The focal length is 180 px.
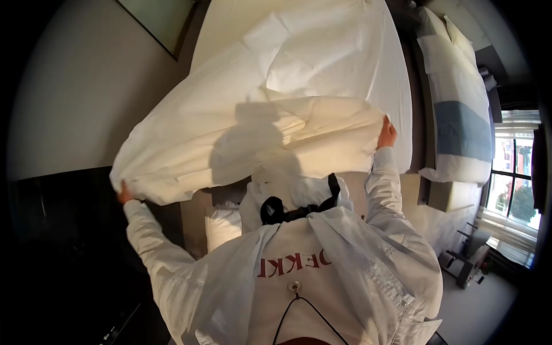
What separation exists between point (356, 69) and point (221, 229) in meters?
1.091

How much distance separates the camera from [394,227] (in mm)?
243

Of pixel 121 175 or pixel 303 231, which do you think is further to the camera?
pixel 121 175

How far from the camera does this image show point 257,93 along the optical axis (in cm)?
64.8

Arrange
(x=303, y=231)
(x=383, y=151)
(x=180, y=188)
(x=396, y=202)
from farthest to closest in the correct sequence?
(x=180, y=188), (x=383, y=151), (x=396, y=202), (x=303, y=231)

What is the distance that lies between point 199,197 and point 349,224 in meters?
1.371

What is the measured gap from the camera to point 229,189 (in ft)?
4.407

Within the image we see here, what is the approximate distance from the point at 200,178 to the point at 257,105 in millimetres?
365

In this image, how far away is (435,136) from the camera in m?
1.093

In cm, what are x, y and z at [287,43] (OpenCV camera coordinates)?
(5.2, -60.4, 69.2)

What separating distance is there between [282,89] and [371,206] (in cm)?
56.4

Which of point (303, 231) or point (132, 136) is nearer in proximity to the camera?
point (303, 231)

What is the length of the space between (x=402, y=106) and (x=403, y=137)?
0.196 m

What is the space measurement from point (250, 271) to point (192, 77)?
2.300 ft

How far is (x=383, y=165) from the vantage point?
0.414 m

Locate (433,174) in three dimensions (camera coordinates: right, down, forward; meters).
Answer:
(1.353, 0.045, 1.071)

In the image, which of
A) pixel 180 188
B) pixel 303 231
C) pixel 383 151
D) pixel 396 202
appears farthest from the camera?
pixel 180 188

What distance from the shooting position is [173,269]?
0.248m

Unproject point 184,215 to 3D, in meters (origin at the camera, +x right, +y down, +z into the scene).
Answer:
(-0.839, 0.422, 1.393)

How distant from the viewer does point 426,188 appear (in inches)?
53.90

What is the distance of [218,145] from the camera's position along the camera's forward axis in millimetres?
526

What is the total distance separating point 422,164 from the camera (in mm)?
1406
